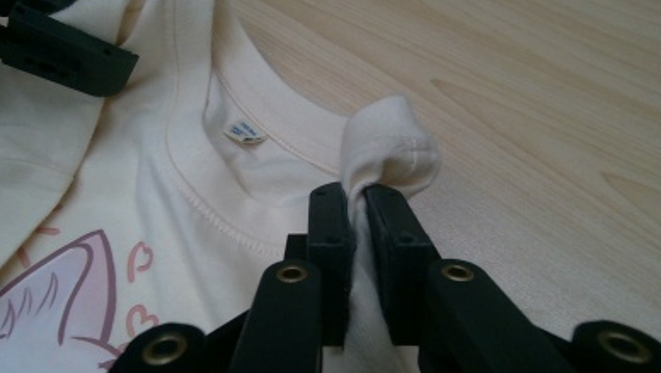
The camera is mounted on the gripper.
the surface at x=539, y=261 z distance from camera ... 12.9 cm
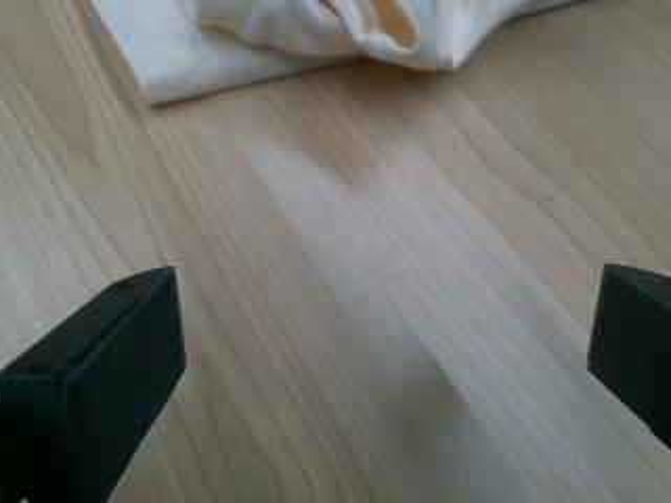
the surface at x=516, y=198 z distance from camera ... 14.8 cm
